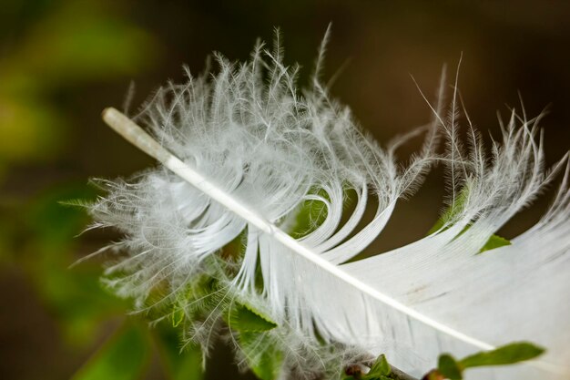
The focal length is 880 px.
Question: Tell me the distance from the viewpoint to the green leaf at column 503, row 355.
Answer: 0.124 m

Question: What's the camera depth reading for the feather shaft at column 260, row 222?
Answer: 0.151 m

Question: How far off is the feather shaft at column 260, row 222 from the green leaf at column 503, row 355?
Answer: 0.048 m

